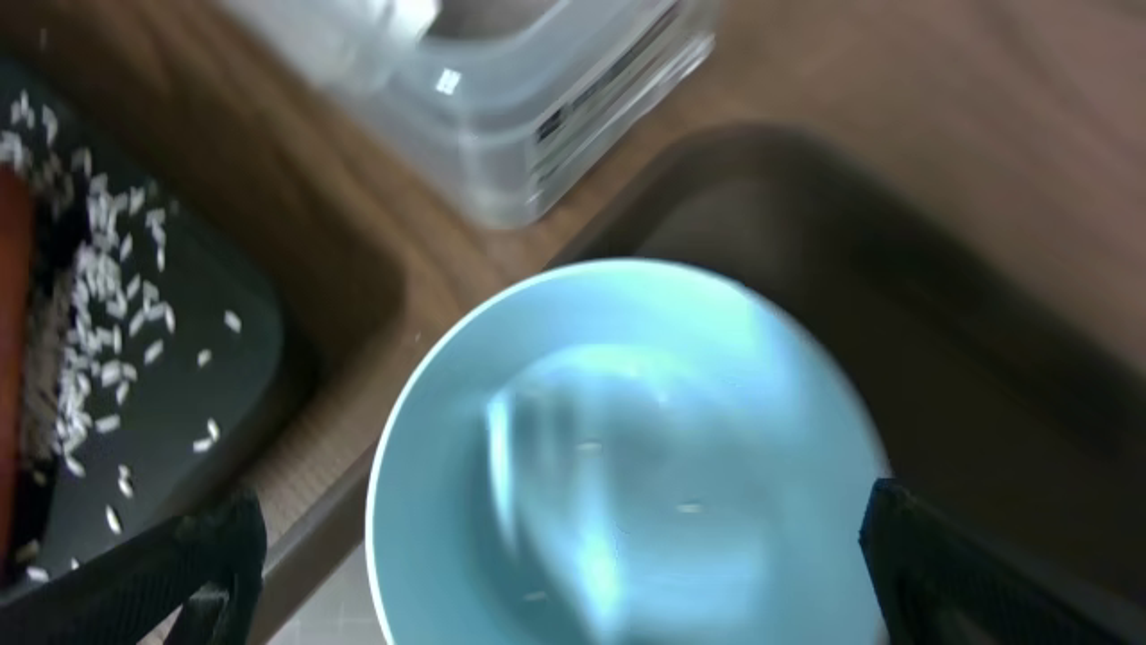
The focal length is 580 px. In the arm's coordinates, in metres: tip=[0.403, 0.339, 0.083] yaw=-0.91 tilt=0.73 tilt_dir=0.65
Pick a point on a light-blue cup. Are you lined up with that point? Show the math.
Light-blue cup: at (631, 466)
Spot straight below the gripper: (563, 517)
Offset right in the picture ~ 0.020 m
Offset up in the picture ~ 0.015 m
Picture right, in the arm's axes = (cos(yaw), sin(yaw)) = (cos(-0.91), sin(-0.91)) = (0.614, -0.790)
Picture up, in the arm's axes = (-sin(yaw), cos(yaw)) = (0.790, 0.614)
Move = offset right * picture right + offset up * picture up = 0.020 * (0.614, -0.790) + 0.015 * (0.790, 0.614) = (0.024, -0.007) m
New position = tip + move = (0.403, 0.339) + (0.024, -0.007) = (0.427, 0.332) m
Distance to move = sqrt(0.024**2 + (-0.007)**2) = 0.025 m
Lined up (within 0.02 m)? 0.025 >= 0.02, so no
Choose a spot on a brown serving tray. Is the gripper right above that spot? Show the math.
Brown serving tray: at (1005, 405)
Spot straight below the gripper: (563, 517)
Offset right in the picture ~ 0.144 m
Offset up in the picture ~ 0.036 m
Picture right, in the arm's axes = (cos(yaw), sin(yaw)) = (cos(-0.91), sin(-0.91)) = (0.614, -0.790)
Picture up, in the arm's axes = (-sin(yaw), cos(yaw)) = (0.790, 0.614)
Move = offset right * picture right + offset up * picture up = 0.144 * (0.614, -0.790) + 0.036 * (0.790, 0.614) = (0.117, -0.092) m
New position = tip + move = (0.403, 0.339) + (0.117, -0.092) = (0.520, 0.247) m
Distance to move = sqrt(0.117**2 + (-0.092)**2) = 0.149 m
Lined up (within 0.02 m)? 0.149 >= 0.02, so no
